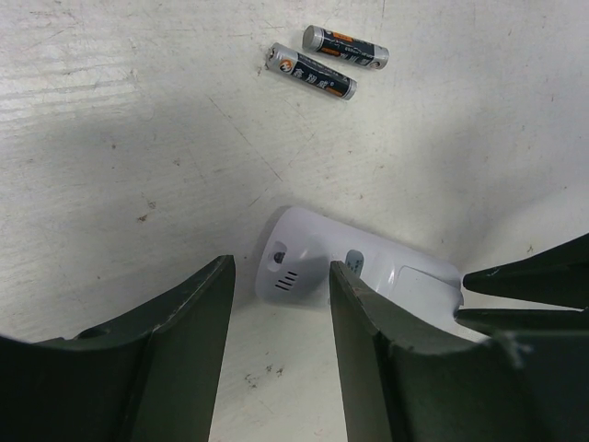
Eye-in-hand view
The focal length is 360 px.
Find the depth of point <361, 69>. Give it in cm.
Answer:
17.4 cm
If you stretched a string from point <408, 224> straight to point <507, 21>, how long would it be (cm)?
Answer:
13.8 cm
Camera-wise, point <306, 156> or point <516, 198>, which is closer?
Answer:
Point <306, 156>
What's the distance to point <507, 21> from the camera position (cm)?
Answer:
21.7 cm
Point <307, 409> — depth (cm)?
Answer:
20.7 cm
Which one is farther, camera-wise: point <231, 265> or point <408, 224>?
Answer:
Point <408, 224>
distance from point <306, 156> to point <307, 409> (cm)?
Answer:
14.3 cm
